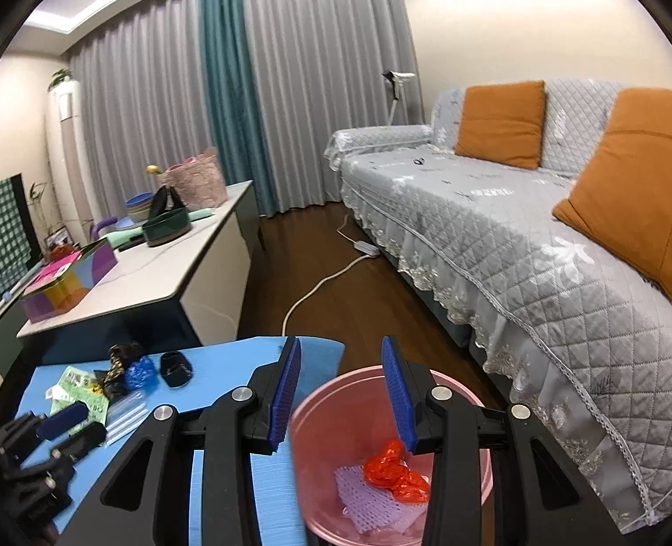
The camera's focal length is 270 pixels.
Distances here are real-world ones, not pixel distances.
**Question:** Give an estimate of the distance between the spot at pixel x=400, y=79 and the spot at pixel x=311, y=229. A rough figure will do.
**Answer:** 1.36 m

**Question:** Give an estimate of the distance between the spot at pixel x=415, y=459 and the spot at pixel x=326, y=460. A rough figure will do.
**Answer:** 0.16 m

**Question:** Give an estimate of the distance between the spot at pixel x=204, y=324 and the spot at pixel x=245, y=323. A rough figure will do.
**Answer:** 0.53 m

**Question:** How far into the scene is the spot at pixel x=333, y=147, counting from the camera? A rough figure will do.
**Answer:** 1.61 m

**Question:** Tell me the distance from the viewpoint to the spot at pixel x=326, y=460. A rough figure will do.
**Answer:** 0.36 m

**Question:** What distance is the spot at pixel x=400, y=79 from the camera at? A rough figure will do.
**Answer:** 1.65 m

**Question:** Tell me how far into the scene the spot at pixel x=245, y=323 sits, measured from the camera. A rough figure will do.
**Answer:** 0.95 m

